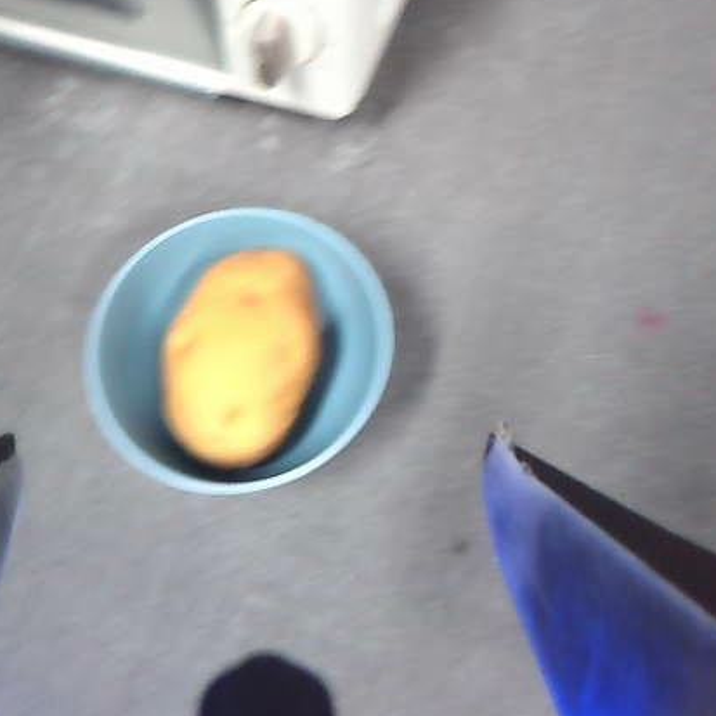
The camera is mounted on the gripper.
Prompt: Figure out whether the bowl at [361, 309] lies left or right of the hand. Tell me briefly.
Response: Confirmed: right.

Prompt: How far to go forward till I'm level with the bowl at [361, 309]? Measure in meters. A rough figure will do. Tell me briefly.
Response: Close to 0.19m.

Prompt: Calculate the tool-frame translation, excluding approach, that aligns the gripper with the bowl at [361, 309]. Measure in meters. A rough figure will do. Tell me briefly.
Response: The gripper should go 0.05m right and 0.05m down.

